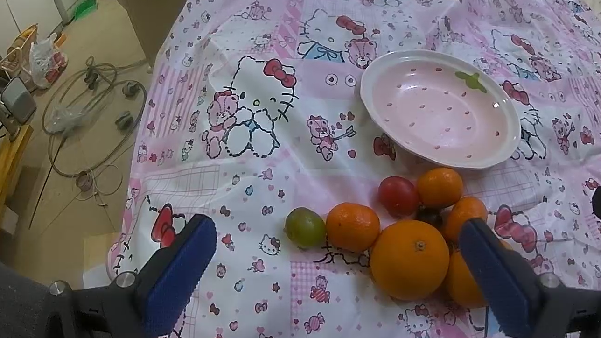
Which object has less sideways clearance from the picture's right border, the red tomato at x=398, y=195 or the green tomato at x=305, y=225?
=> the red tomato
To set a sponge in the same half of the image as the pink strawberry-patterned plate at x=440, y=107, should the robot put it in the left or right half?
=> right
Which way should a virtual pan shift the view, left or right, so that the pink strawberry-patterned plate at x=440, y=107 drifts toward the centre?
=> right
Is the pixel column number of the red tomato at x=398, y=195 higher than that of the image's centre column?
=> yes
